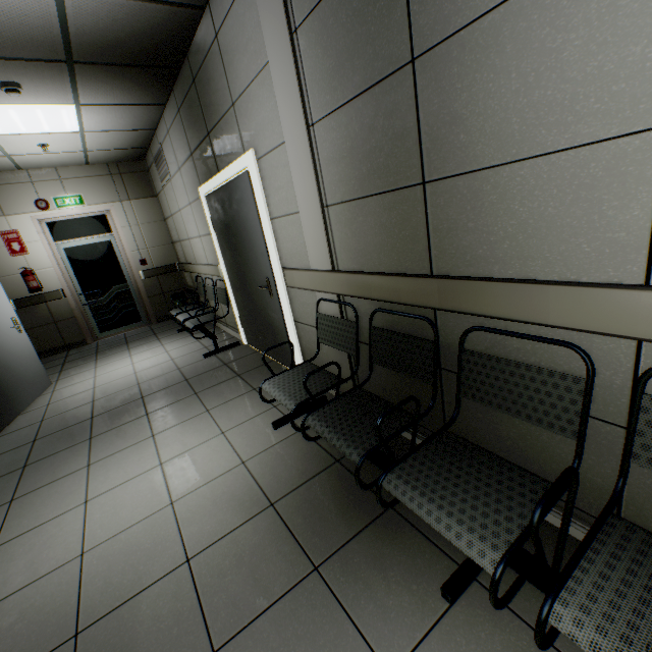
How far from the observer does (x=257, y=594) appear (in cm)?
150

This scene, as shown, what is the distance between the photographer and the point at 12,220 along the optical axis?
579 centimetres

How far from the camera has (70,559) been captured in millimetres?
1871

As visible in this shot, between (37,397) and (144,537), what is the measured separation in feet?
11.8

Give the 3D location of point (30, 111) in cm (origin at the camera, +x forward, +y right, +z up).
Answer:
(372, -337, 244)

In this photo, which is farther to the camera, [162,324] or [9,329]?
[162,324]

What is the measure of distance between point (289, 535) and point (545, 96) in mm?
2195

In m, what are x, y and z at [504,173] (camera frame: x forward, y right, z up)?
(1.24, 0.68, 0.58)

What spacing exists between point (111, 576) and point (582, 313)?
8.27 ft

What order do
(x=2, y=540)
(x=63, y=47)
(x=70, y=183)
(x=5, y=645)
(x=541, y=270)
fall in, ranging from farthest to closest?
1. (x=70, y=183)
2. (x=63, y=47)
3. (x=2, y=540)
4. (x=5, y=645)
5. (x=541, y=270)

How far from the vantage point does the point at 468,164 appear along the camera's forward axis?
4.38 feet

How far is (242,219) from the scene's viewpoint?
3.36 meters

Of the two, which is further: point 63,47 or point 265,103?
point 63,47

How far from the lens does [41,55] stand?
9.16 ft

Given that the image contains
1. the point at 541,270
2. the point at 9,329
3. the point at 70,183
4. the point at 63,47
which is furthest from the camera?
the point at 70,183

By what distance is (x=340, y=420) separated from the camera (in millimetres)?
1854

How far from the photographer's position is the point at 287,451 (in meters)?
2.40

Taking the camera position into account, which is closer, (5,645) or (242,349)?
(5,645)

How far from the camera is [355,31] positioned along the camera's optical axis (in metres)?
1.57

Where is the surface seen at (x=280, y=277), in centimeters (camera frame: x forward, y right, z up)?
(308, -43, 46)

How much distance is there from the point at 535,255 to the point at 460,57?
80 cm

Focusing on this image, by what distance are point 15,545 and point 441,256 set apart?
10.1 ft

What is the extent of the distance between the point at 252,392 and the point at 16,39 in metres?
3.46
